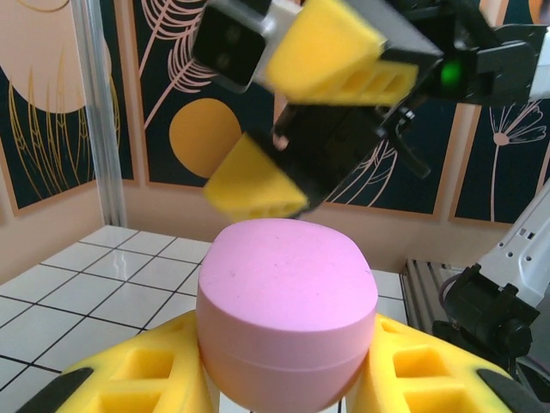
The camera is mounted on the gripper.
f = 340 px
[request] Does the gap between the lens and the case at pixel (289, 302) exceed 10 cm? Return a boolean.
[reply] false
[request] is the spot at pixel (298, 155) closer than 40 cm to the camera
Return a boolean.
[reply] true
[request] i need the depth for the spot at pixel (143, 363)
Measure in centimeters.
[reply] Approximately 6.9 cm.
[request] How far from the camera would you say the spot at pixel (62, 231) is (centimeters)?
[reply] It's about 73.6 cm away.
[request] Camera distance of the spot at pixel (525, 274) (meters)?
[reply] 0.374 m from the camera.
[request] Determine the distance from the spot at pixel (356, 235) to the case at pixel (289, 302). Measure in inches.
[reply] Somewhere around 28.5 in.
